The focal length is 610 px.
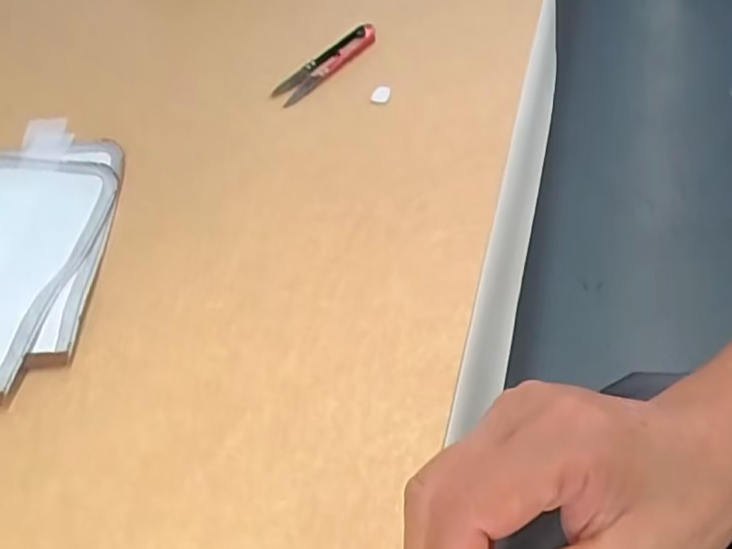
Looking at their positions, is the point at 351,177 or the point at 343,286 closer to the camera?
the point at 343,286

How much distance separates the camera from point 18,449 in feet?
1.119

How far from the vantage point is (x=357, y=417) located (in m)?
0.339

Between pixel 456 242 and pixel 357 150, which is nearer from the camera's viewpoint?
pixel 456 242

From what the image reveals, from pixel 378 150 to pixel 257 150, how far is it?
0.294 ft

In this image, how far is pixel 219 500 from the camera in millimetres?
320

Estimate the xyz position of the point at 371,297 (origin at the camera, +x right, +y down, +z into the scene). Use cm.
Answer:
(0.3, 1.4, 38.1)

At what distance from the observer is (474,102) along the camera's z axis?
486 millimetres

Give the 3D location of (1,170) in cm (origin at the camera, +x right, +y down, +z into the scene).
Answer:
(-26.7, -7.6, 44.9)

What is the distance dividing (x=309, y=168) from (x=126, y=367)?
0.183m

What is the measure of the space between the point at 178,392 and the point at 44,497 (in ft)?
0.281

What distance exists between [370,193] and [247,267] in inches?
3.88

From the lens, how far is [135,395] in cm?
35.6

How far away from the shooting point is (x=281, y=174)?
43.7cm

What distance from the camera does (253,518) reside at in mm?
313

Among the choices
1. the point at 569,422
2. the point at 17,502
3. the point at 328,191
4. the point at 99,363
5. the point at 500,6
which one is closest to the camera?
the point at 569,422

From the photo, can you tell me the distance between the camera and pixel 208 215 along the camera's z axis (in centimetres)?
42.9

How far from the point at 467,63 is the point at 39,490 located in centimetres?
62.3

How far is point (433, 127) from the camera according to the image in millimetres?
455

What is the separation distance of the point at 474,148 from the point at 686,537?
12.30 inches

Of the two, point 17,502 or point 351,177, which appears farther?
point 351,177

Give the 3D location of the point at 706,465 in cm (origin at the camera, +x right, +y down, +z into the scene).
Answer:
(10.9, 6.2, 19.7)

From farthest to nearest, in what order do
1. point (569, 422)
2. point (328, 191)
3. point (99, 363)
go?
point (328, 191), point (99, 363), point (569, 422)
